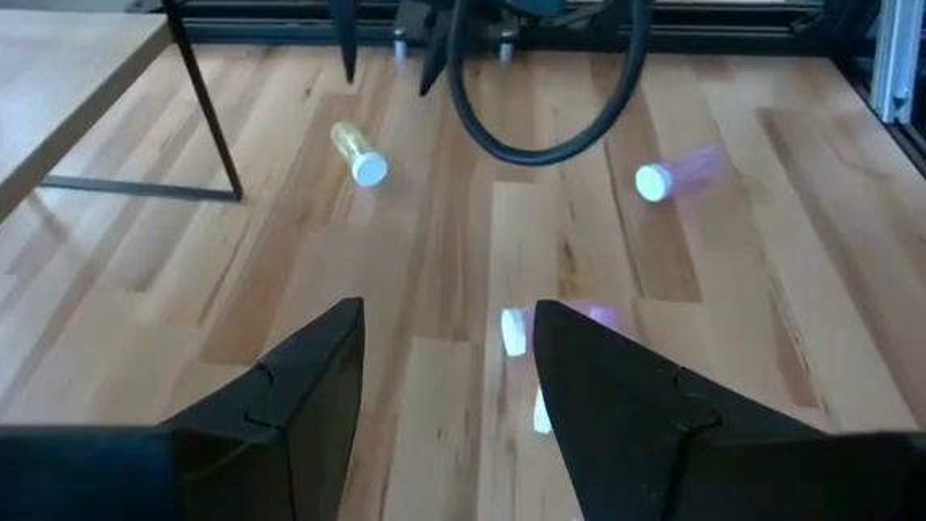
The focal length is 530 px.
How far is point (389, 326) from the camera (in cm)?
31.8
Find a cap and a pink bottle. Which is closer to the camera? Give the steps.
Cap: pixel (513, 329), depth: about 29.3 cm
Pink bottle: pixel (664, 178), depth: about 36.3 cm
Compare the depths: 29.3 < 36.3
Answer: cap
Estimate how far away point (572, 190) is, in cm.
38.9
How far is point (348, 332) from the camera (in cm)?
8.7
